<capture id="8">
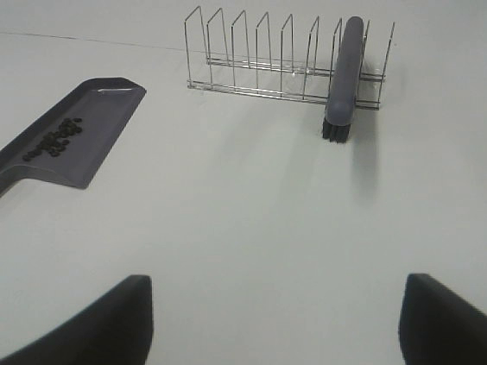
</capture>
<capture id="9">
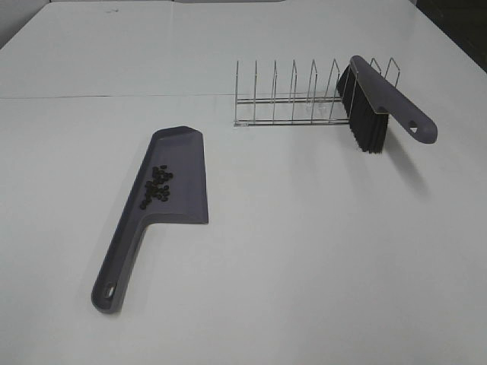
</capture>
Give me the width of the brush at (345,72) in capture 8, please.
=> Approx. 0.030 metres
